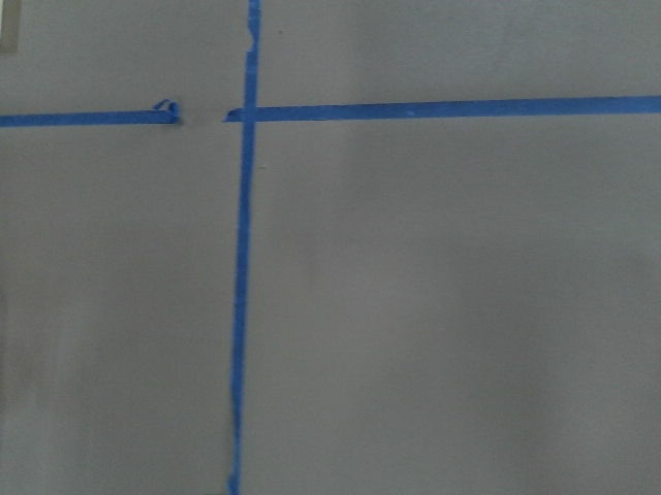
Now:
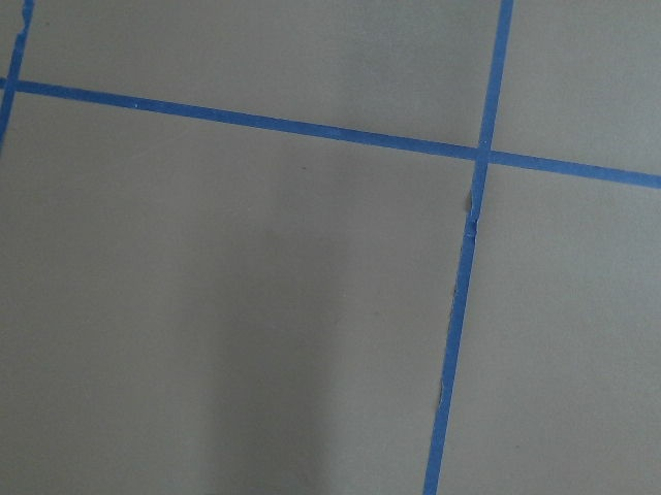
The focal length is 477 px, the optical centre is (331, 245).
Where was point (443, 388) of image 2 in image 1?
out of view
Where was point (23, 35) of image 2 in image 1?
[253, 52]
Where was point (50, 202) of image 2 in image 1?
[319, 251]
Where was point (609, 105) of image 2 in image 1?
out of view
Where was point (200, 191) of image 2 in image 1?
[516, 211]
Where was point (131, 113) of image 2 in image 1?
[405, 125]
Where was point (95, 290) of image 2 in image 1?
[393, 355]
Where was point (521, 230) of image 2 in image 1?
out of view
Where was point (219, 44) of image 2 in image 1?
[511, 12]
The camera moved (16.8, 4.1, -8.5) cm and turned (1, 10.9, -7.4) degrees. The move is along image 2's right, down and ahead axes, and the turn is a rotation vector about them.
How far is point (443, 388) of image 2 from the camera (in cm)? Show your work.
Match in image 1: out of view, so can't triangulate
Depth by eye ≈ 38.2 cm
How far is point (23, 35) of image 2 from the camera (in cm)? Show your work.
Match in image 1: (253, 52)
Lens distortion: small
Corrected for the turn = (253, 52) rotated by (-1, -10.9, 7.4) degrees = (184, 38)
Shift in x = 184 - 23 = 161 px
Pixels from centre = 184 - 331 = -147 px
Depth = (focal length * move right - pixels from centre * move ahead) / shift = (477 * 16.8 - (-147) * (-8.5)) / 161 = (8013.6 - 1249.5) / 161 = 6764.1 / 161 = 42.0 cm
